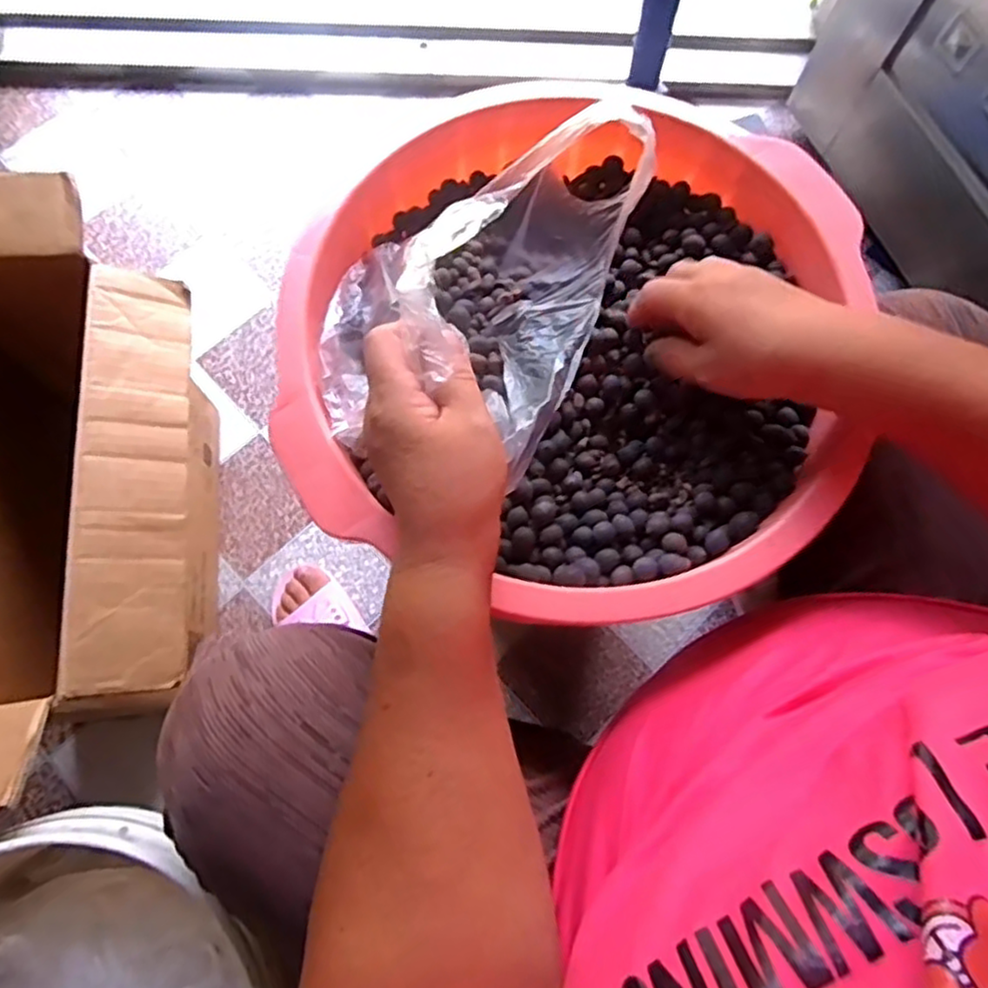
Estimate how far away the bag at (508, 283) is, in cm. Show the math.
Edge pixels: (652, 124), (510, 488)
Physical size ≈ 22.9 cm
Apparent size = √((652 - 510)² + (488 - 124)²) = 391 px
Focal length ≈ 700 px
Distance from the camera = focal length × physical size / apparent size = 700 × 22.9 / 391 = 41.0 cm
